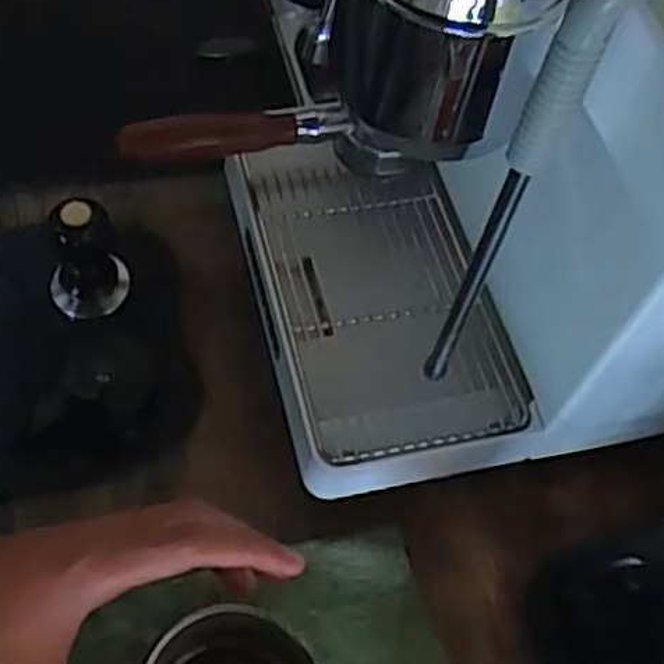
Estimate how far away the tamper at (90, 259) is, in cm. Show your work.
Edge pixels: (86, 198), (87, 321)
True span ≈ 8.7 cm
Apparent span = √((87 - 86)² + (321 - 198)²) = 123 px
Focal length ≈ 890 px
Distance from the camera = focal length · true span / apparent span = 890 · 8.7 / 123 = 63.0 cm
